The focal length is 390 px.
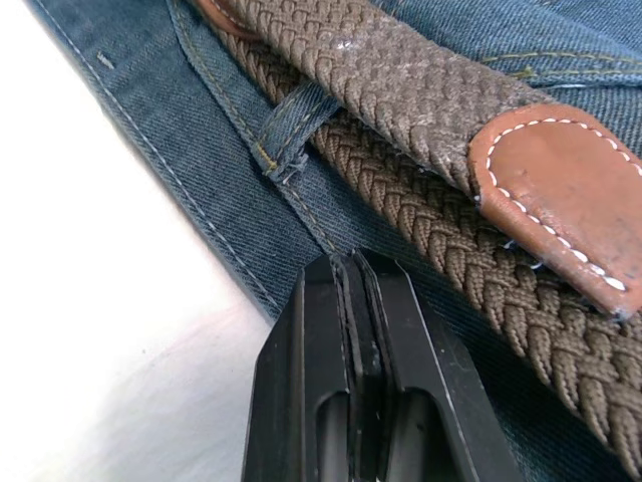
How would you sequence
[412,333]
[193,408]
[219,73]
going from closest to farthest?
[412,333], [193,408], [219,73]

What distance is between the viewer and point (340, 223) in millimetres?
99

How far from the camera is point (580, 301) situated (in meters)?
0.064

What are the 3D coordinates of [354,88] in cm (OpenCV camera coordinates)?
(0.7, -3.0, 8.4)

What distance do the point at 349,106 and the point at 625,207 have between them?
5.4cm

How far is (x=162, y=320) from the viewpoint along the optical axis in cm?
9.6

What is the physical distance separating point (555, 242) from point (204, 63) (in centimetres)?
10.5

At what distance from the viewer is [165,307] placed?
9.7cm

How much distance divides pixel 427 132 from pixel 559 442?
0.062 meters

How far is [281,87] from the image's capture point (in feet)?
0.335

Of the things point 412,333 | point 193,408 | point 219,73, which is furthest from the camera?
point 219,73

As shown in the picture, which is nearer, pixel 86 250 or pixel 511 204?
pixel 511 204

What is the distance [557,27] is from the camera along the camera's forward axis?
0.306ft

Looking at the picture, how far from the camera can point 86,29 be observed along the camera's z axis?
0.130 meters

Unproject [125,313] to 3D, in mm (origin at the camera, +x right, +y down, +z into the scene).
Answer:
(-48, 20, 98)

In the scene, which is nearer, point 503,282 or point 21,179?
point 503,282

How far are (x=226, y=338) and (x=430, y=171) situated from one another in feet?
0.198

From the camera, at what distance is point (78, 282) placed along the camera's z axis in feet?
0.328

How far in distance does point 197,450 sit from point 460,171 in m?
0.080

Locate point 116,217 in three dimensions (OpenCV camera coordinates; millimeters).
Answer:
(-54, -4, 105)

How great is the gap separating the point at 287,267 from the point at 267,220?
0.014 meters

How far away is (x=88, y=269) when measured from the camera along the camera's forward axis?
3.98 inches

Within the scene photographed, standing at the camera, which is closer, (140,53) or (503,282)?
(503,282)
